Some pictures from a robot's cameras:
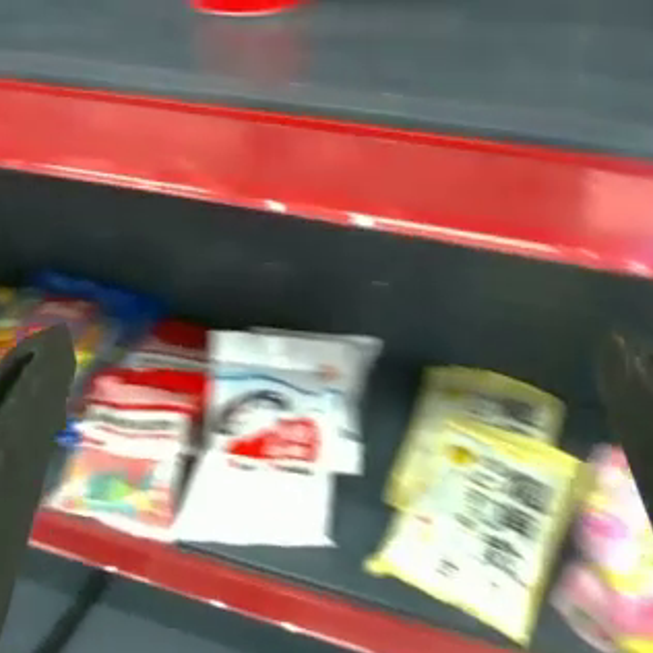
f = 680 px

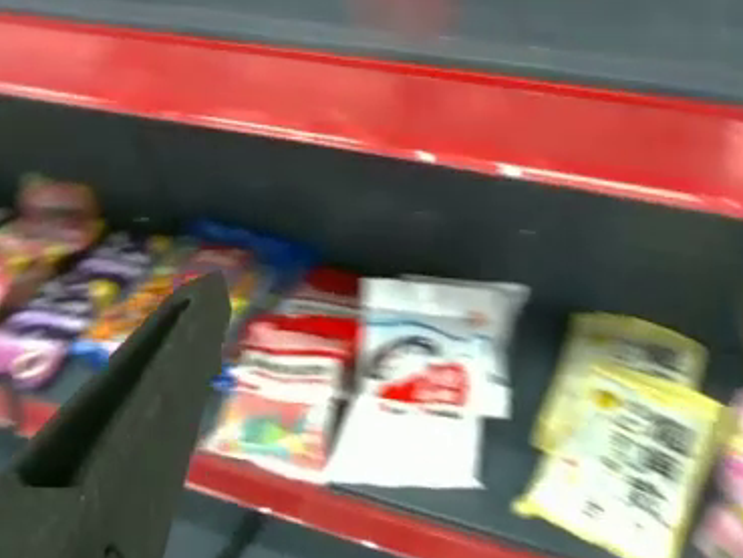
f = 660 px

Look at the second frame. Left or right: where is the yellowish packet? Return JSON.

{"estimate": "right"}

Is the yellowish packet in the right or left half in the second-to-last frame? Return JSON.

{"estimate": "right"}

